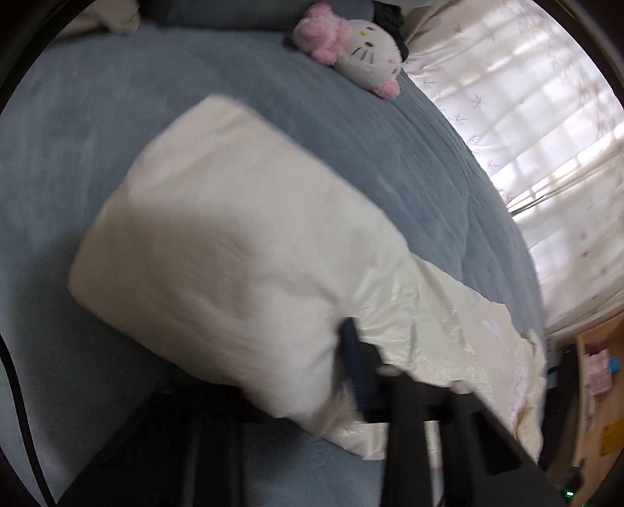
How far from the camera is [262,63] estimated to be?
0.212 metres

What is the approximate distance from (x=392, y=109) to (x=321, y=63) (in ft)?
0.562

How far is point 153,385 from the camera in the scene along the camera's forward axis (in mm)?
74

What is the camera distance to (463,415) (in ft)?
0.182

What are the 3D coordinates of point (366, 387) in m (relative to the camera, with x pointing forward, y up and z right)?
(0.072, -0.041, 0.019)

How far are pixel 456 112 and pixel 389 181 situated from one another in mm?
991

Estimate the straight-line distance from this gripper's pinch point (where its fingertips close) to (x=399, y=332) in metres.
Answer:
0.055

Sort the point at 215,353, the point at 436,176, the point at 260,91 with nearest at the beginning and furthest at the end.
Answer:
1. the point at 215,353
2. the point at 260,91
3. the point at 436,176

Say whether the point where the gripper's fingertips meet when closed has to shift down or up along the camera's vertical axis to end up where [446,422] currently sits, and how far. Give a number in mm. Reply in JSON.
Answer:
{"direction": "down", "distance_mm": 21}

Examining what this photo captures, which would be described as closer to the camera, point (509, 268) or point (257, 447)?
point (257, 447)

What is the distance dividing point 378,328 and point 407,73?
1.209m

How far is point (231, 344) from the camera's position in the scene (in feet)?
0.236

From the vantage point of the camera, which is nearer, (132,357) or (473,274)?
(132,357)

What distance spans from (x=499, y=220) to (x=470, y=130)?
50.7 cm

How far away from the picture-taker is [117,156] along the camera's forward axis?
94 mm

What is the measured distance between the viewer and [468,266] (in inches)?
11.59

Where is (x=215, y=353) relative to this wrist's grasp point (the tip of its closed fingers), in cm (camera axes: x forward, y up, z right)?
(-5.9, 0.6, -3.0)

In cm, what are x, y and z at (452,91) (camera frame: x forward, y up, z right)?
(73.0, 77.7, 64.1)

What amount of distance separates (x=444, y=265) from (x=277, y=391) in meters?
0.246

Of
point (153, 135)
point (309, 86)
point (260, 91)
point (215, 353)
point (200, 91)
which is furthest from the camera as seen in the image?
point (309, 86)

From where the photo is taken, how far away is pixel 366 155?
0.791ft

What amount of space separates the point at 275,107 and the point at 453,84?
42.24 inches

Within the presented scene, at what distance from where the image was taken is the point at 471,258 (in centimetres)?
31.2

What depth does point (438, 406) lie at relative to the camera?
0.217ft

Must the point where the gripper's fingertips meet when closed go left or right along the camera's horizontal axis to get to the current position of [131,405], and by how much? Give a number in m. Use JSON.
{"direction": "left", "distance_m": 0.071}

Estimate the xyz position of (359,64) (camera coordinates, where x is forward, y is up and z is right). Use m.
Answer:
(0.294, 0.333, 0.084)

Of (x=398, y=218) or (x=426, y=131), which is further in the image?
(x=426, y=131)
